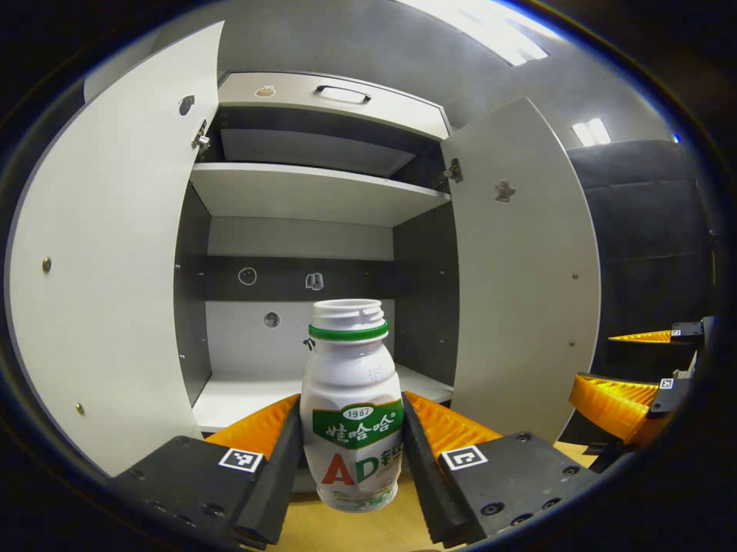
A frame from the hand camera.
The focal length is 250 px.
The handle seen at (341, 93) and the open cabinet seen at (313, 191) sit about 26.0 centimetres from each other.
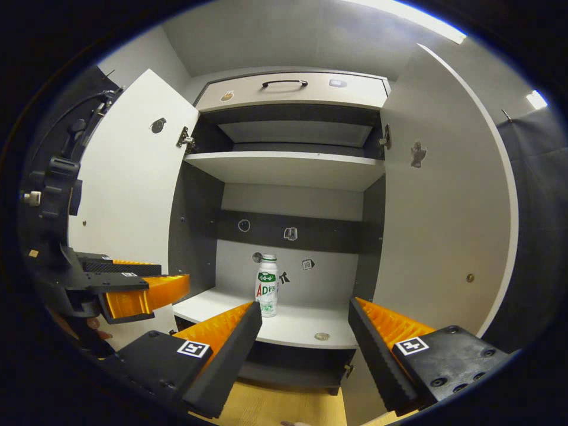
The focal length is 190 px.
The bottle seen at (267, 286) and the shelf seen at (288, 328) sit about 13.4 centimetres from each other.
